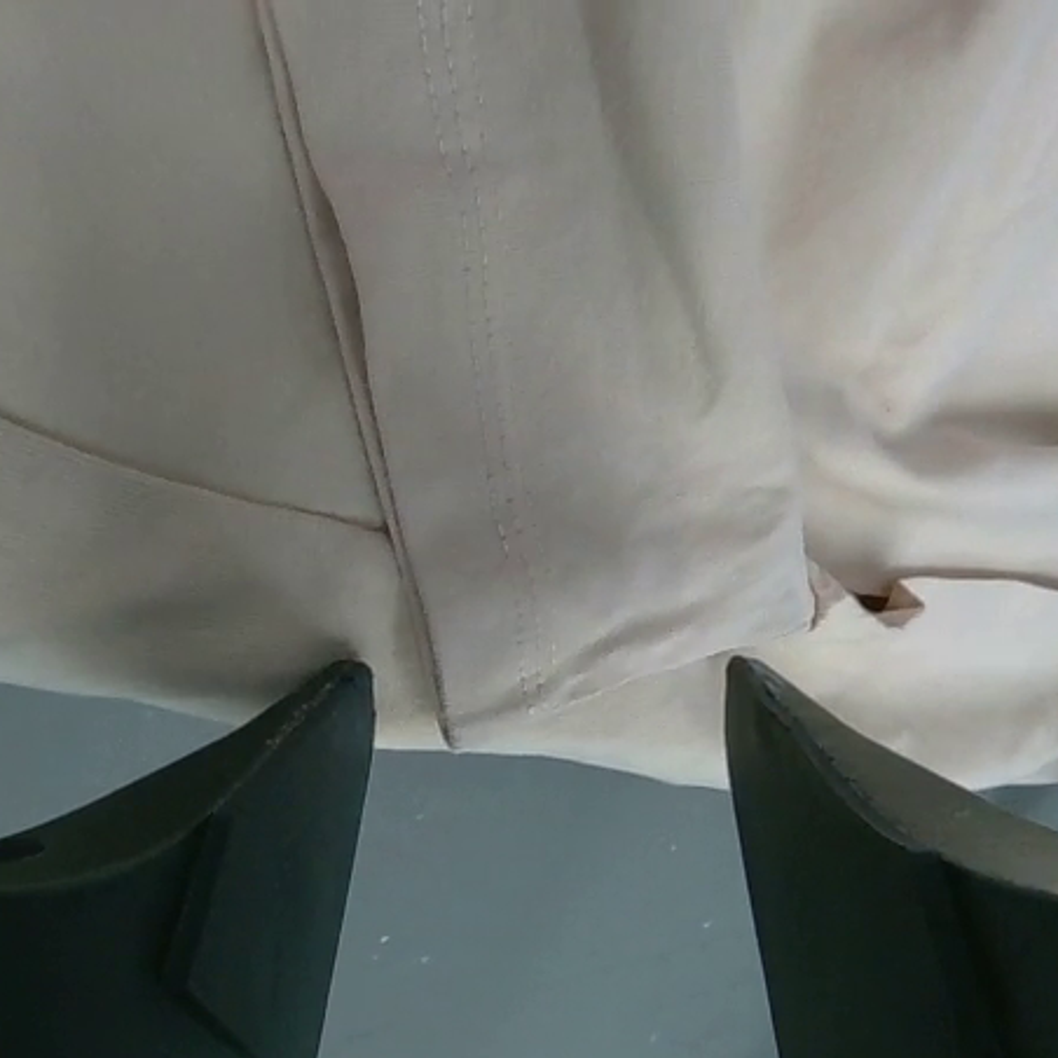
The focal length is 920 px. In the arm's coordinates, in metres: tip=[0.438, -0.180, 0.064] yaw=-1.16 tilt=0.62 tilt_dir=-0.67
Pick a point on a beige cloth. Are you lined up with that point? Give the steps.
Beige cloth: pixel (466, 345)
Spot straight below the gripper: (496, 629)
Error right in the image ≈ 0.003 m
Error up in the image ≈ 0.047 m
Image right, in the arm's axes = (cos(yaw), sin(yaw)) = (cos(-1.16), sin(-1.16)) = (0.399, -0.917)
Image up, in the arm's axes = (-sin(yaw), cos(yaw)) = (0.917, 0.399)
Move = error right × image right + error up × image up = 0.003 × (0.399, -0.917) + 0.047 × (0.917, 0.399) = (0.044, 0.016) m
Goal = tip + move = (0.438, -0.180) + (0.044, 0.016) = (0.482, -0.164) m
Distance to move = √(0.044² + 0.016²) = 0.047 m
Lined up (within 0.02 m)? 0.047 ≥ 0.02, so no
